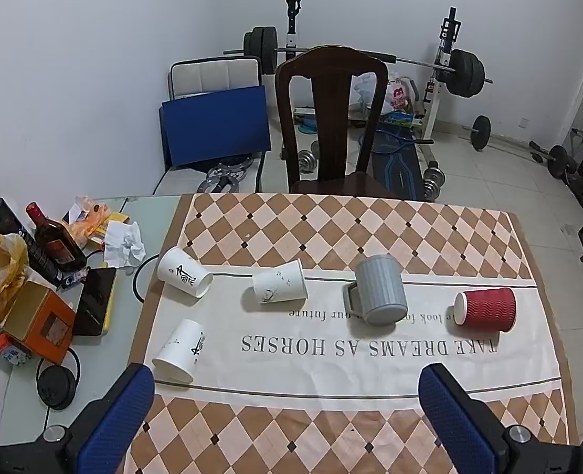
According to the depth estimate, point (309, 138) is 232.2 cm from the camera.
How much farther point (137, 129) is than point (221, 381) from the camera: 56.7 cm.
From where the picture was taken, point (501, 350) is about 50.6 cm away.
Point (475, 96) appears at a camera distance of 213.4 cm.
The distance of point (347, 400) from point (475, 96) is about 259.8 cm.
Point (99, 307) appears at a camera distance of 54.5 cm.
